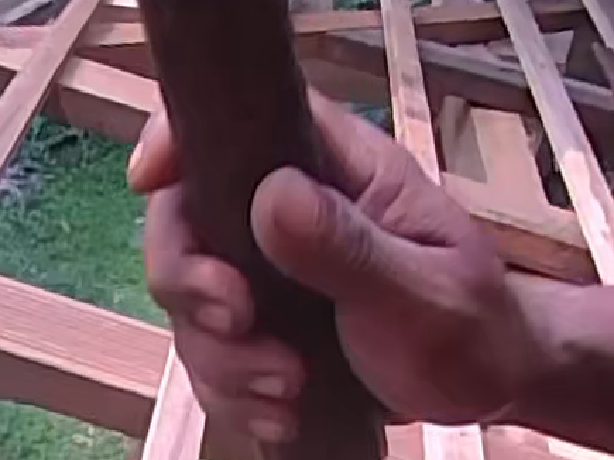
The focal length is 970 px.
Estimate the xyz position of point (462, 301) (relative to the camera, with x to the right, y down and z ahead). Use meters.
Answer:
(0.040, 0.018, 0.267)

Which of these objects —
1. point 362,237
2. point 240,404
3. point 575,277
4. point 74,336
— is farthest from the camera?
point 575,277

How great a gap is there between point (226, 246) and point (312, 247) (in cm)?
3.0

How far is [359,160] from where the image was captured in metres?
0.267

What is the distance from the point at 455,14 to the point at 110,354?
1.045 metres

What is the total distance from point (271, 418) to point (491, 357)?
0.062 m

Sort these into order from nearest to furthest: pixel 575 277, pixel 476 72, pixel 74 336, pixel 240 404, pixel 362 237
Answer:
pixel 362 237 → pixel 240 404 → pixel 74 336 → pixel 575 277 → pixel 476 72

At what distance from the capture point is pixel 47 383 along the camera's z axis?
2.175 feet

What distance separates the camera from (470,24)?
154.2 centimetres

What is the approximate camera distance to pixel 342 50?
1.304m

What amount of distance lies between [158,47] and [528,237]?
0.859 metres

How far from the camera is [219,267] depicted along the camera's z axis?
25.9 centimetres

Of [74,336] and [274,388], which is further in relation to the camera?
[74,336]

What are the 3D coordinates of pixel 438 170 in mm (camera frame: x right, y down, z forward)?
(136, -65, 1052)

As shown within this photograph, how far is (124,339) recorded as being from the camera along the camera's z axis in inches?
27.47

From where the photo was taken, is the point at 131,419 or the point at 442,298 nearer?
the point at 442,298

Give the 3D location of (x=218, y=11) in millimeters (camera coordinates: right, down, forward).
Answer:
(-21, -52, 226)

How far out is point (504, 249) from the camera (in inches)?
41.09

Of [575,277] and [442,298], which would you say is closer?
[442,298]

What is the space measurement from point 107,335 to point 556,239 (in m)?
0.537

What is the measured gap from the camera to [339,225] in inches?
9.78

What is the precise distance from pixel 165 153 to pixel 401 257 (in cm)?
6.7

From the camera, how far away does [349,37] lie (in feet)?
4.287
